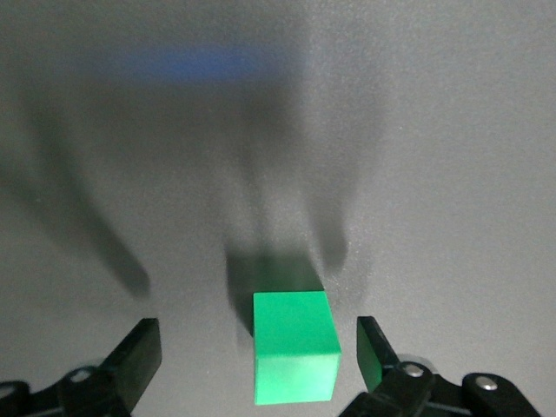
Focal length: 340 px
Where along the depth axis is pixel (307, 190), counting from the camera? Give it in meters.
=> 0.129 m
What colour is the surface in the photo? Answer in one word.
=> Grey
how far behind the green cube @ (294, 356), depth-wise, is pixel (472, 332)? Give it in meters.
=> 0.053 m
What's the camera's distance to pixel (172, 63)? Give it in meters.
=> 0.102 m
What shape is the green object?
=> A cube
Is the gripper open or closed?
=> It is open
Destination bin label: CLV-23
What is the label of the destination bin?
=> CLV-23
